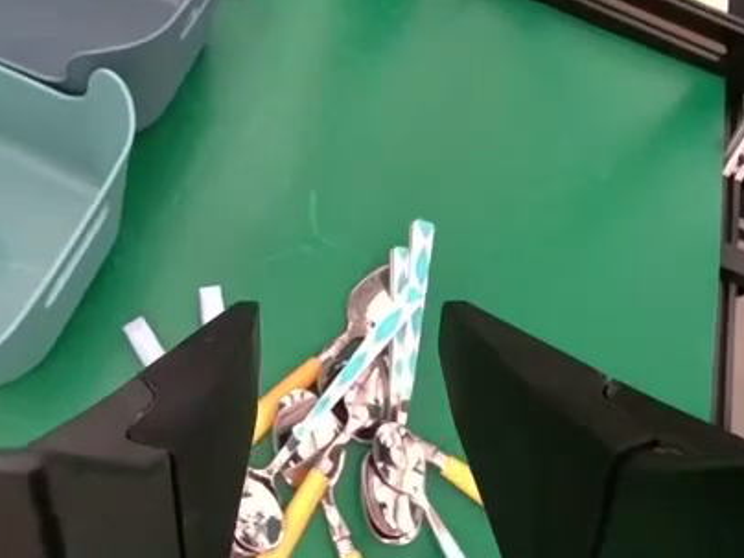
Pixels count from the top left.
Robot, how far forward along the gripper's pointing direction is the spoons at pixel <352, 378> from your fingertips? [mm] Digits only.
214
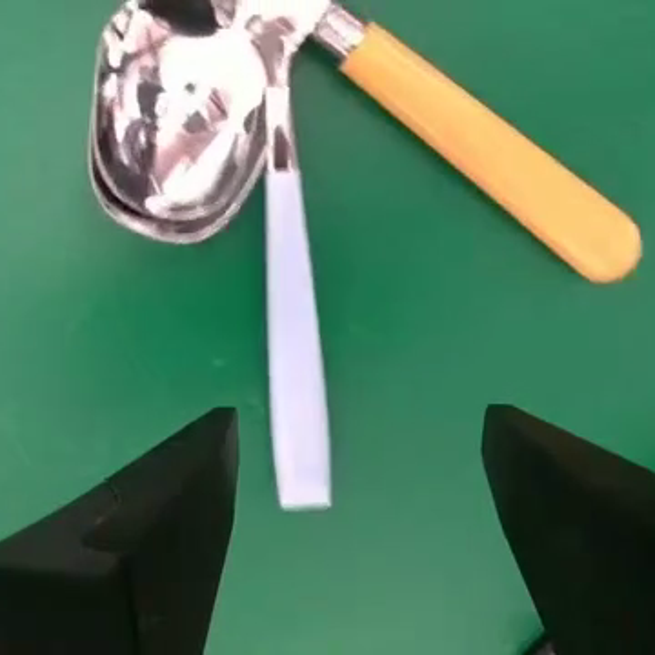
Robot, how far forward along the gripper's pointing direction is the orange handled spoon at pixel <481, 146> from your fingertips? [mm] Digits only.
56
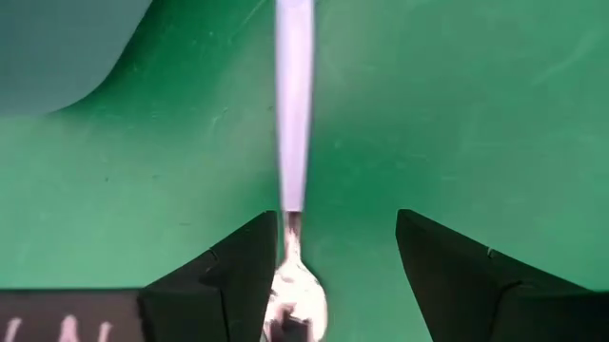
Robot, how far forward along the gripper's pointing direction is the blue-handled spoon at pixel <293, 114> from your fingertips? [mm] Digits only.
30
